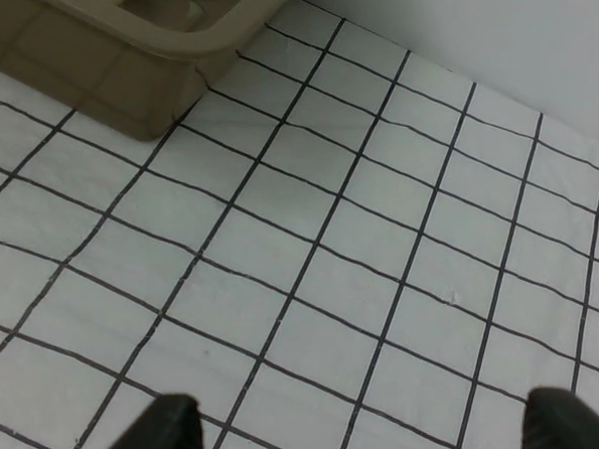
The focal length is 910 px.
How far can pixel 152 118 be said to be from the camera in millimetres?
454

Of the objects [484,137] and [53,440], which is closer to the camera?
[53,440]

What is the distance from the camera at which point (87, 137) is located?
46.4 cm

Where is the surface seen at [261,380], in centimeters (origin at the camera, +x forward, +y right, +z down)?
(39.4, -1.6, 6.7)

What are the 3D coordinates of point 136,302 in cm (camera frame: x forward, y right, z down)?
(40.3, -7.1, 3.4)

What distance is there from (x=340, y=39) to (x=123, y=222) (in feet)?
0.72

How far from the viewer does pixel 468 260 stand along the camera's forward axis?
1.570ft

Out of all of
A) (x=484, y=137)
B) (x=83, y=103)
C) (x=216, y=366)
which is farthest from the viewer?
(x=484, y=137)

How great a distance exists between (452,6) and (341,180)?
0.502 feet

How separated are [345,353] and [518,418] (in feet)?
0.28

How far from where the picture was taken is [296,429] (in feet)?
1.25

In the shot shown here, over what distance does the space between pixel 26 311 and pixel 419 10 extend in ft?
1.05

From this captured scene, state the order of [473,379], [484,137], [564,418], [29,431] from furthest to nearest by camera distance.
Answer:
[484,137] > [473,379] > [29,431] > [564,418]

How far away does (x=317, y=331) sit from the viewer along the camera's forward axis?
1.378 ft

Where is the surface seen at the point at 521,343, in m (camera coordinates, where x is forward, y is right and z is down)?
(0.449, 0.110, 0.059)

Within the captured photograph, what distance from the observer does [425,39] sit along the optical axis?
58.9 cm

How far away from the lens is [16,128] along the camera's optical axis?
455 millimetres

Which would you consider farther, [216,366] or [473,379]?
[473,379]

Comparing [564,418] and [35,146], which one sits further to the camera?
[35,146]

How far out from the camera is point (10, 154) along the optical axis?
44.2 cm

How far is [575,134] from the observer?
58.2 centimetres

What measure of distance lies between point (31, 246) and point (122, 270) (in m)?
0.04

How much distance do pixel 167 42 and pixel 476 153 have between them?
0.737ft
